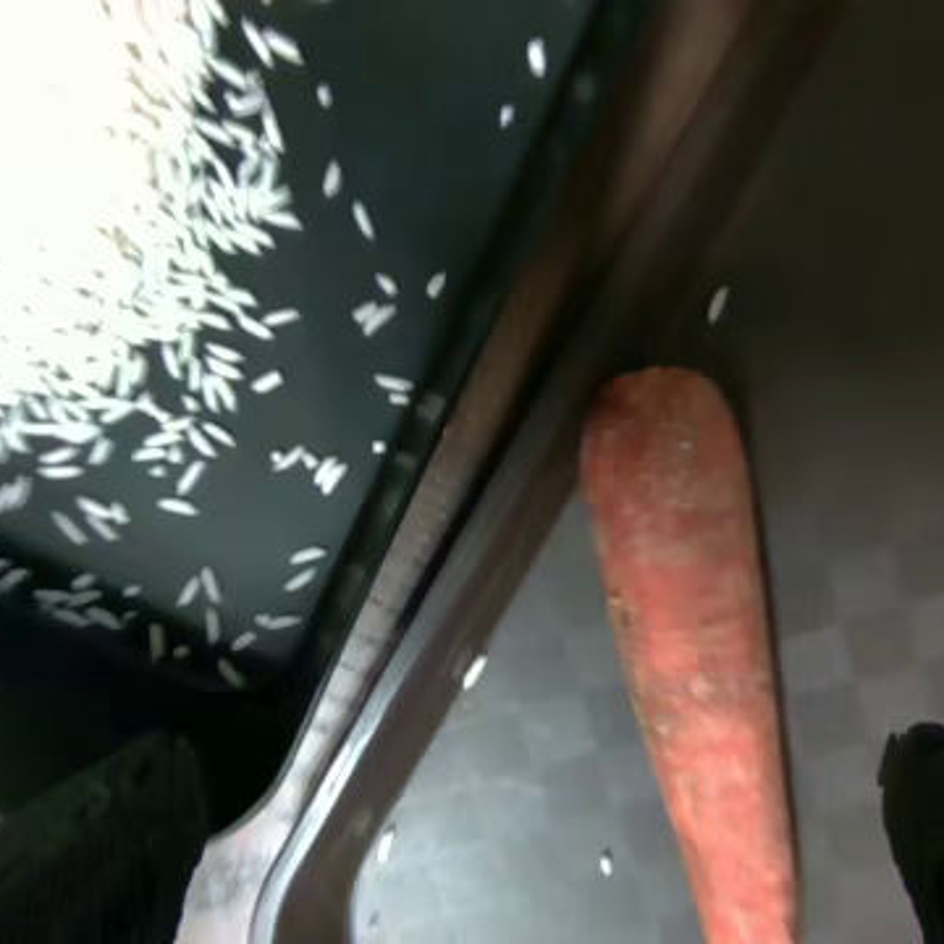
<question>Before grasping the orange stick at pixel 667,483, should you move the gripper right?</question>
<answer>Yes.</answer>
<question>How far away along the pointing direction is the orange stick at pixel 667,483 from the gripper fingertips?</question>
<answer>4.5 centimeters.</answer>
